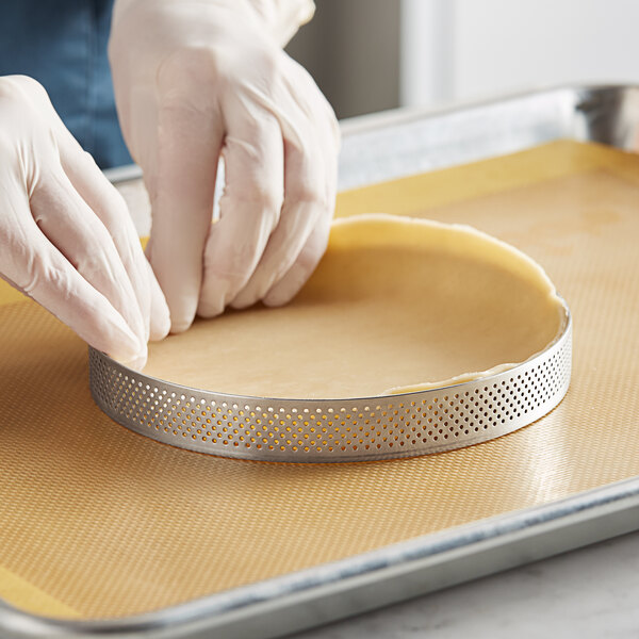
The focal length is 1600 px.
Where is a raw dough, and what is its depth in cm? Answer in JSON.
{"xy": [378, 320], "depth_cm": 58.0}
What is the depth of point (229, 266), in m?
0.582
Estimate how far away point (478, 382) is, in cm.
49.4
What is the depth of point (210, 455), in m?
0.501
